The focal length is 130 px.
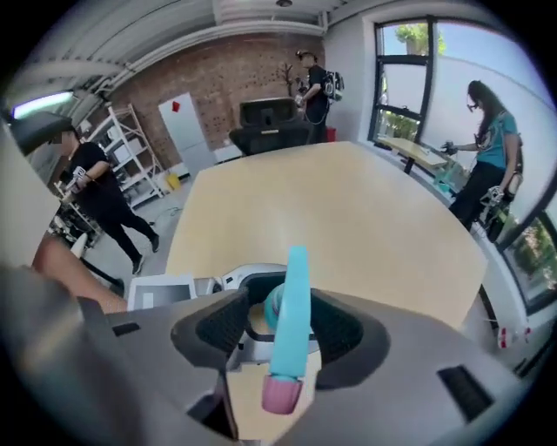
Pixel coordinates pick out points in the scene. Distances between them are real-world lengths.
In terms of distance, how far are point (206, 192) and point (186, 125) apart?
179.8 centimetres

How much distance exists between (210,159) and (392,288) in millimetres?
2390

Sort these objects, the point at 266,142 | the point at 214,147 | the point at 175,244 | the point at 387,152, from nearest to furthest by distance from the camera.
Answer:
the point at 175,244 → the point at 266,142 → the point at 387,152 → the point at 214,147

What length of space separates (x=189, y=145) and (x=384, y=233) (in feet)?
7.751

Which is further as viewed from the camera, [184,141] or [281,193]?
[184,141]

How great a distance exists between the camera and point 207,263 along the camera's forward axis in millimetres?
318

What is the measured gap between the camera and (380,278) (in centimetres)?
24.2

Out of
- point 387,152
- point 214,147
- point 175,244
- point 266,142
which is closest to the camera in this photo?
point 175,244

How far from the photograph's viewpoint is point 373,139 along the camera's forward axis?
1708 mm

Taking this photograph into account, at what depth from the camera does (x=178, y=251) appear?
1.167 feet

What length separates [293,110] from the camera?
0.565 m

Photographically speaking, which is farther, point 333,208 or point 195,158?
point 195,158

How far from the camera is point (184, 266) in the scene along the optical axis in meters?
0.321

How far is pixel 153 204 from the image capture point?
6.368 ft

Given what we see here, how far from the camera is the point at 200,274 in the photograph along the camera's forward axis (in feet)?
0.985

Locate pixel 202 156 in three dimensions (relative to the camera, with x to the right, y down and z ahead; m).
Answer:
(-1.154, -1.064, 1.761)

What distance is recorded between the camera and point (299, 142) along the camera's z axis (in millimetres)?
710

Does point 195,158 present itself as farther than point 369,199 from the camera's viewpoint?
Yes

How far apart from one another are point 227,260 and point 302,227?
212 mm

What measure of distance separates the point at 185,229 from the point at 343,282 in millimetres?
492

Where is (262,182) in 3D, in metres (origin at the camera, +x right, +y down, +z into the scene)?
(-0.059, -0.169, 0.509)

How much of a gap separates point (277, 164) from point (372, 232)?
49.0 cm

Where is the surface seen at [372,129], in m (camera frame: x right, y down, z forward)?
(1.542, -1.550, 1.595)
